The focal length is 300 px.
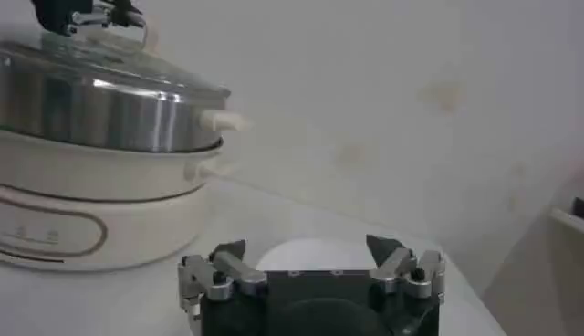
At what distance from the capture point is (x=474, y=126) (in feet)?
2.00

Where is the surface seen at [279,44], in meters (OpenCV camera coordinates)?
(-0.031, -0.272, 0.631)

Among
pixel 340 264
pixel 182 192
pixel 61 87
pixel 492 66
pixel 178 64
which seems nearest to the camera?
pixel 61 87

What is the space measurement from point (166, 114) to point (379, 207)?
1.695 feet

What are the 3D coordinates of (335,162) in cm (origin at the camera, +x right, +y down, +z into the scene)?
(9.2, -2.1, 66.8)

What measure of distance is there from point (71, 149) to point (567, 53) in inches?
31.47

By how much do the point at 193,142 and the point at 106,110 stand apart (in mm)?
92

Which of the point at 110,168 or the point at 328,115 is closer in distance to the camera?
the point at 110,168

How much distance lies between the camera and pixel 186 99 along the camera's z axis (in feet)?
1.02

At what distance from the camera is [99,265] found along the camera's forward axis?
0.32 m

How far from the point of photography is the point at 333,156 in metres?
0.67

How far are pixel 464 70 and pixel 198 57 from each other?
565 millimetres

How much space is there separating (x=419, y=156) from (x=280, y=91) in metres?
0.33

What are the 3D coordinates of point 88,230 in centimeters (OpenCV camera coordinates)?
(-20.8, 5.9, 29.8)

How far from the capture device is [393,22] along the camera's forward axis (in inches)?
22.94

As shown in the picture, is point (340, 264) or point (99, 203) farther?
point (340, 264)

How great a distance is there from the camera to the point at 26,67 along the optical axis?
247 millimetres

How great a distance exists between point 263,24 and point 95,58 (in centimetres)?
42.2

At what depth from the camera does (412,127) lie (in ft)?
2.05

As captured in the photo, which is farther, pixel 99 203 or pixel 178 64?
pixel 178 64

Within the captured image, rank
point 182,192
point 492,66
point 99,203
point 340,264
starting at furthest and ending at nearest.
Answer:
point 492,66, point 340,264, point 182,192, point 99,203

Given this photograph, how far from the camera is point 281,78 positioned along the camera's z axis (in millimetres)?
648

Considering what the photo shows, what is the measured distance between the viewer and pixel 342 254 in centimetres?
49.5
